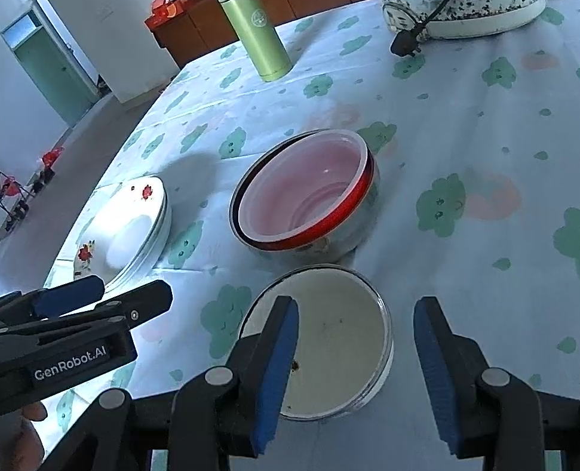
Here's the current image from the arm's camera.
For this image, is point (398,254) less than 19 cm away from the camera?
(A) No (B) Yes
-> (A) No
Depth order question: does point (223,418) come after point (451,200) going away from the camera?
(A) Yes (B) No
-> (B) No
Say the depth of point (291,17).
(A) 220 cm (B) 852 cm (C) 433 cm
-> (A) 220 cm
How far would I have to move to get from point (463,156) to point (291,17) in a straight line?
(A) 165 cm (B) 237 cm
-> (B) 237 cm
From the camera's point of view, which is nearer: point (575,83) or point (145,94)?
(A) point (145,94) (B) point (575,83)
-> (B) point (575,83)
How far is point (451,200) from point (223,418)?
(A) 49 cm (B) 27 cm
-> (B) 27 cm
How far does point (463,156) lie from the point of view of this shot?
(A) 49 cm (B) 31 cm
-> (B) 31 cm
